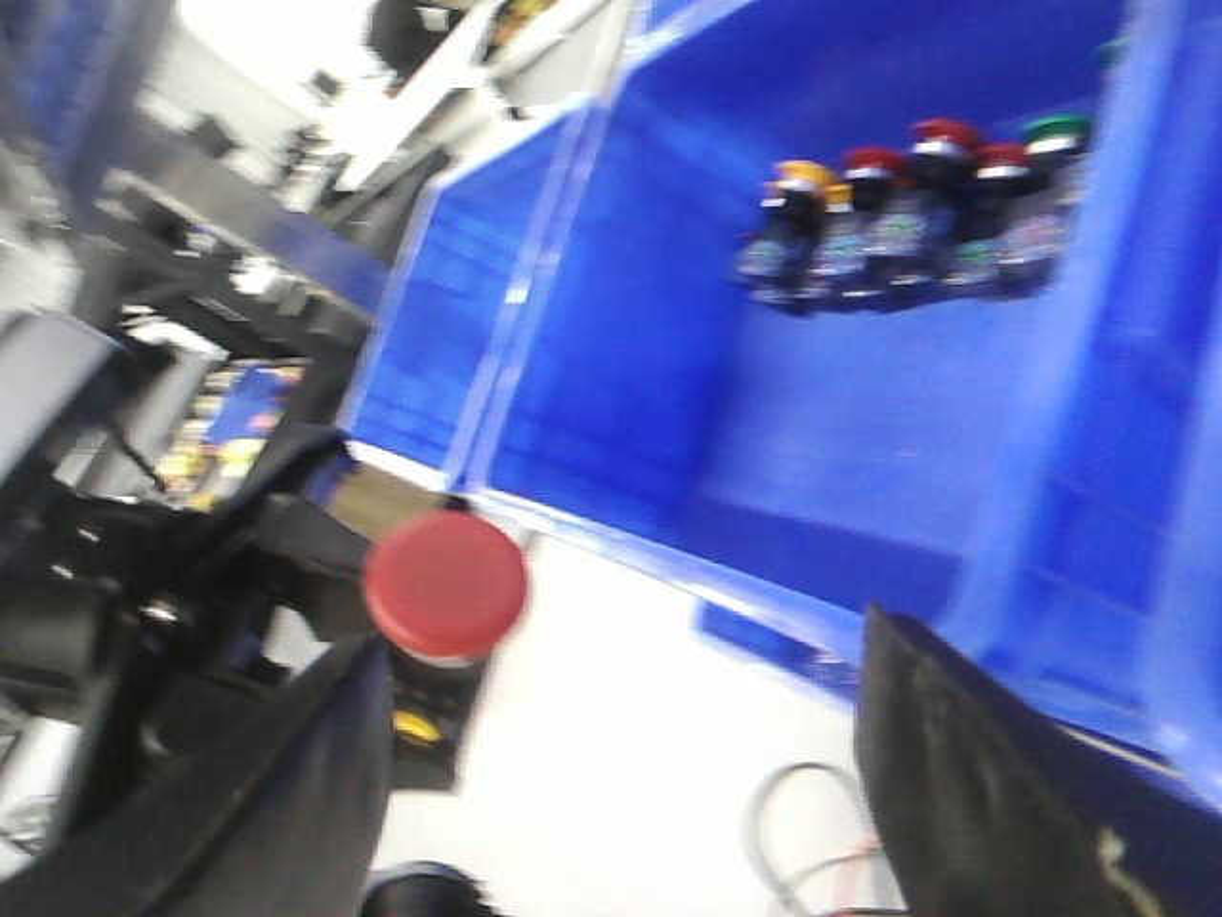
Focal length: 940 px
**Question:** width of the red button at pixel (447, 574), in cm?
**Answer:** approx. 3.7 centimetres

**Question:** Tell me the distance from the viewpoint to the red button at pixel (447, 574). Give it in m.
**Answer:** approx. 0.220 metres

